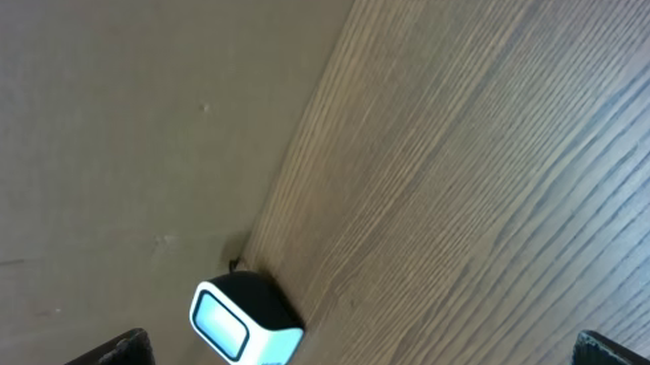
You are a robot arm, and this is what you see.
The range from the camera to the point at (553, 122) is 29 centimeters.
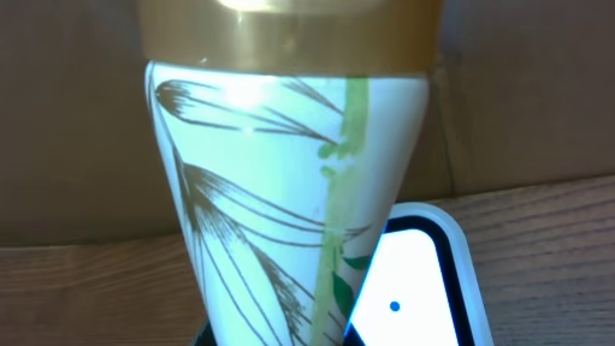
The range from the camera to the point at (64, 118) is 24 centimeters.
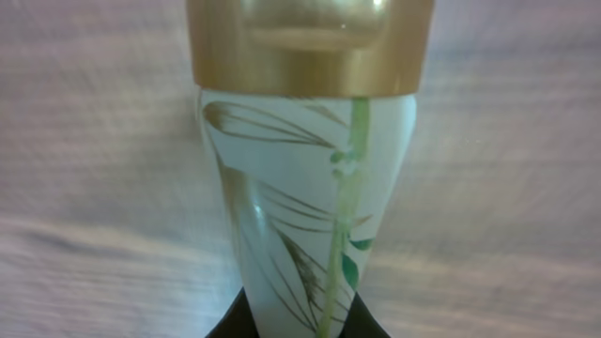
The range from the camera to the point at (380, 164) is 14 centimeters.
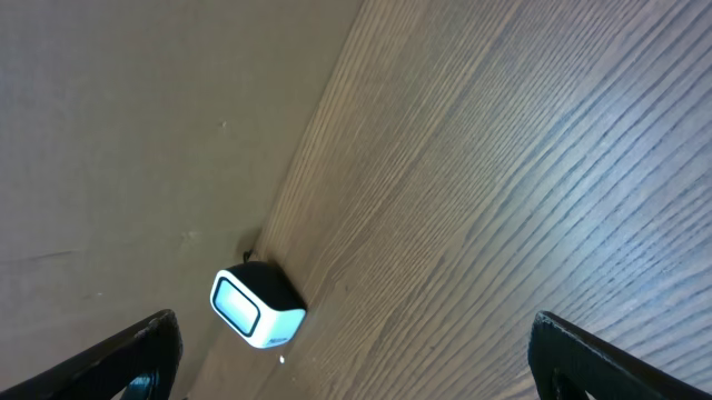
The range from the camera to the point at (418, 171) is 37 centimeters.
